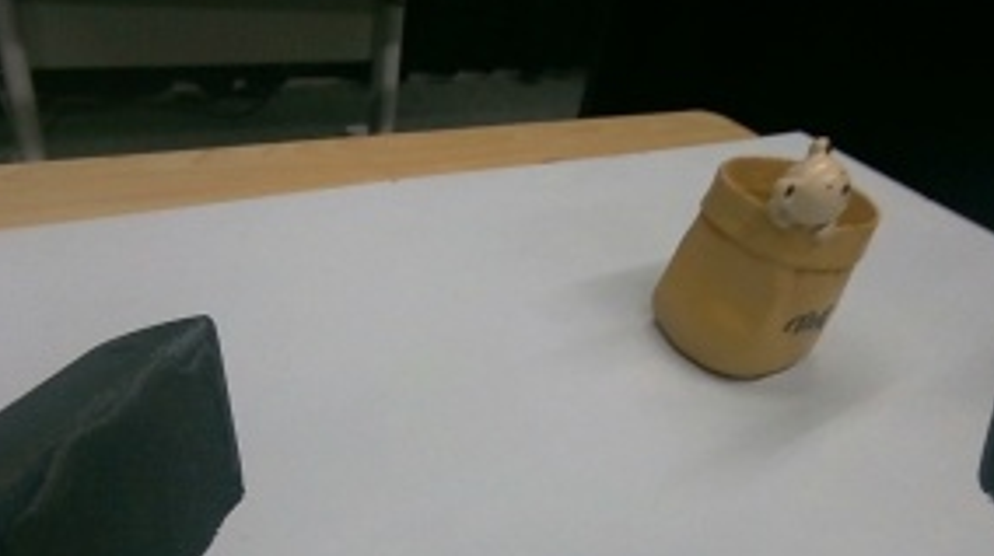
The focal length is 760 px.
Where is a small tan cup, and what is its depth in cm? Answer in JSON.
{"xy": [750, 291], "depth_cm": 31.8}
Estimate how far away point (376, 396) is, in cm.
28.4
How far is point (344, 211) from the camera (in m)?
0.388
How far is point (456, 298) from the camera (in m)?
0.348
